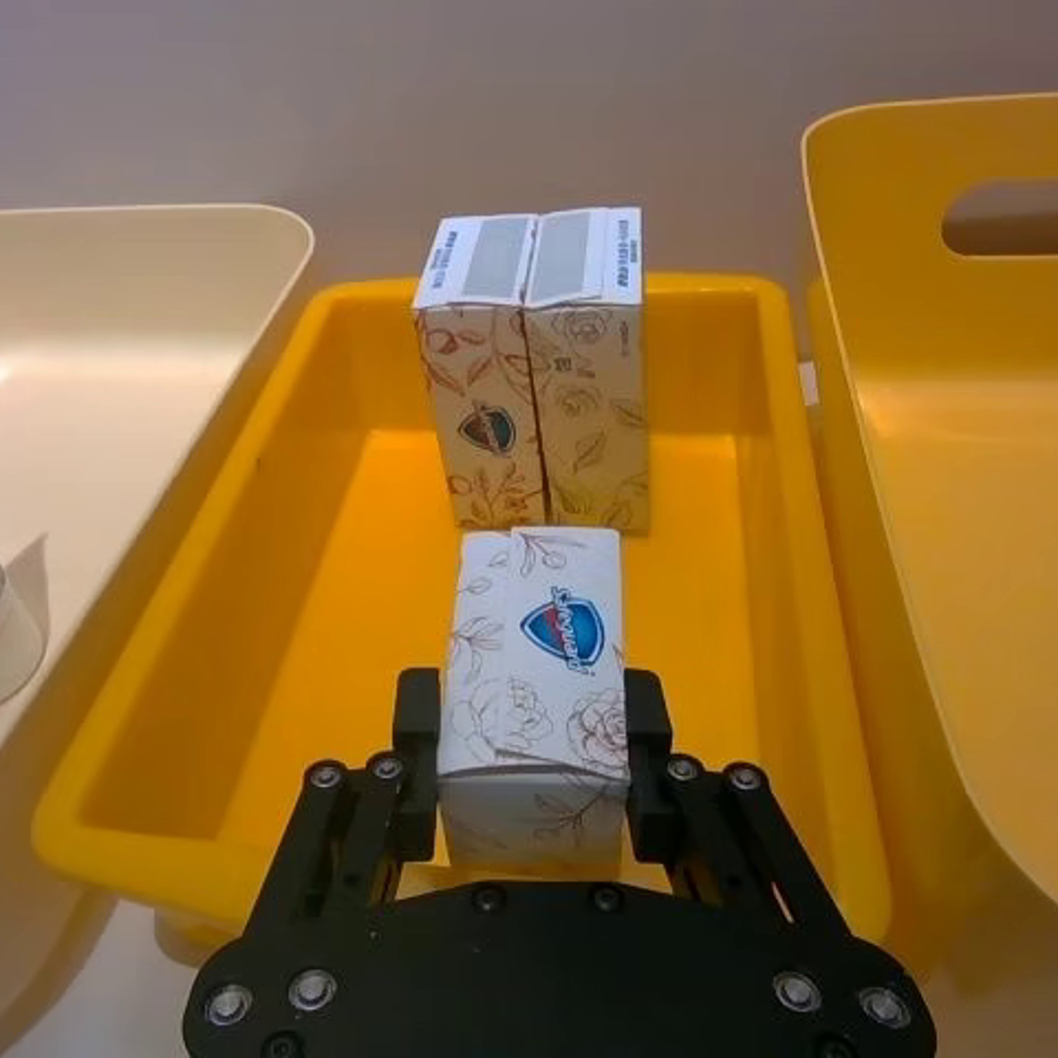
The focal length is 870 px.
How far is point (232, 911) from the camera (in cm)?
17.4
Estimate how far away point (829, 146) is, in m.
0.30
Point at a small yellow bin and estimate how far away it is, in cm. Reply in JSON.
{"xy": [307, 583], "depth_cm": 32.1}
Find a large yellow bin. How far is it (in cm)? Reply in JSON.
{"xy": [997, 391], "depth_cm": 35.9}
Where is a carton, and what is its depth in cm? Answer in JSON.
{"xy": [532, 748], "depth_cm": 15.2}
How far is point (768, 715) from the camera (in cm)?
25.5
